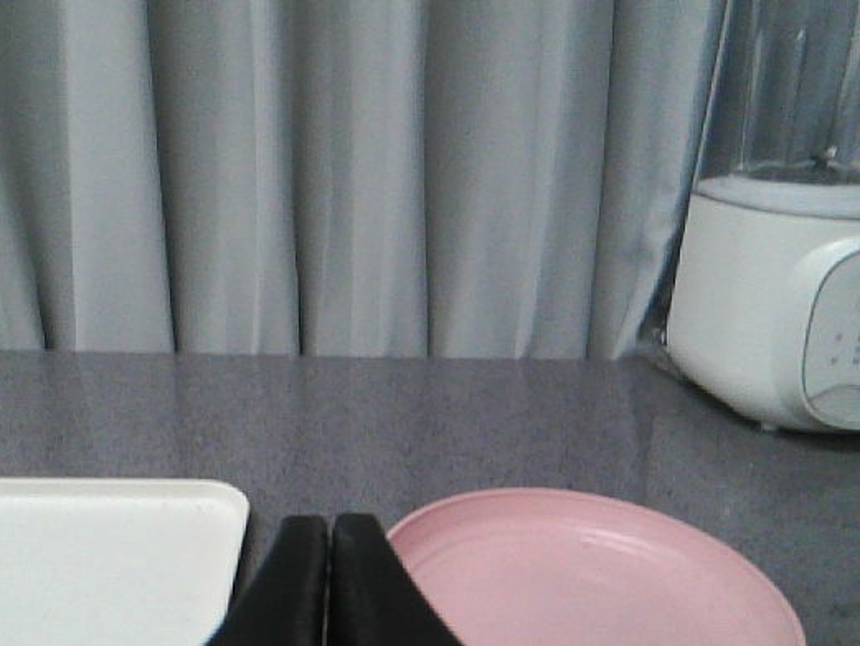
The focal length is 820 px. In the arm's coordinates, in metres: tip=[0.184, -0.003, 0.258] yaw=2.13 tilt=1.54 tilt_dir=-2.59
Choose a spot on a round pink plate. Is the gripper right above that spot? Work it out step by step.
Round pink plate: at (616, 618)
Where the gripper would land: below the image
Gap right in the image ≈ 0.144 m
Gap up in the image ≈ 0.227 m
Image right, in the arm's axes = (cos(yaw), sin(yaw)) = (cos(2.13), sin(2.13)) = (-0.531, 0.848)
Image up, in the arm's axes = (-sin(yaw), cos(yaw)) = (-0.848, -0.531)
Move = gap right × image right + gap up × image up = 0.144 × (-0.531, 0.848) + 0.227 × (-0.848, -0.531) = (-0.269, 0.002) m
Target = tip + move = (0.184, -0.003) + (-0.269, 0.002) = (-0.085, -0.001) m
Length of the move = √((-0.269)² + 0.002²) = 0.269 m
Lined up (within 0.02 m)? 0.269 ≥ 0.02, so no
